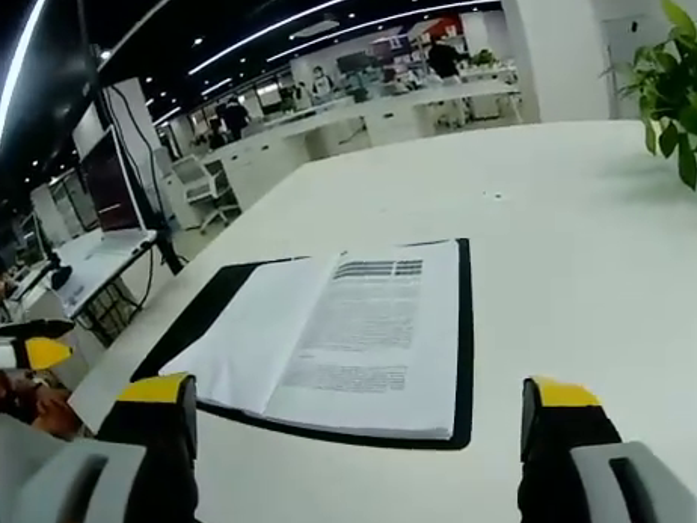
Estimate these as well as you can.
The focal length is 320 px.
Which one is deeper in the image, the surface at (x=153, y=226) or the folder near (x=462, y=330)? the surface at (x=153, y=226)
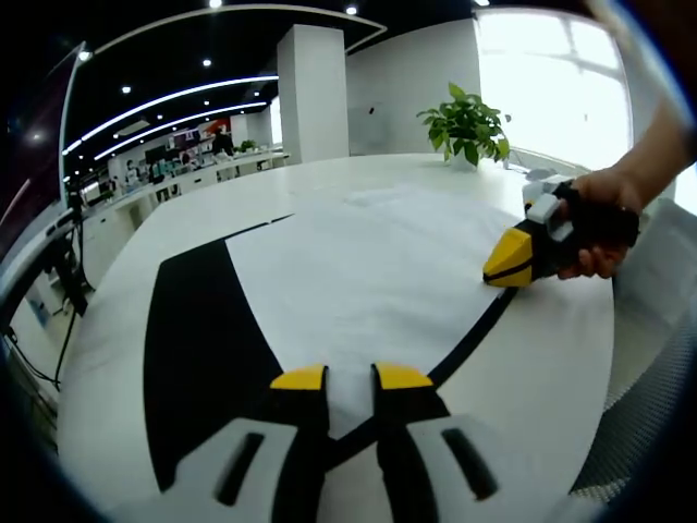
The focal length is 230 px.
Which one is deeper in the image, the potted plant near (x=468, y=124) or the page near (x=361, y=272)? the potted plant
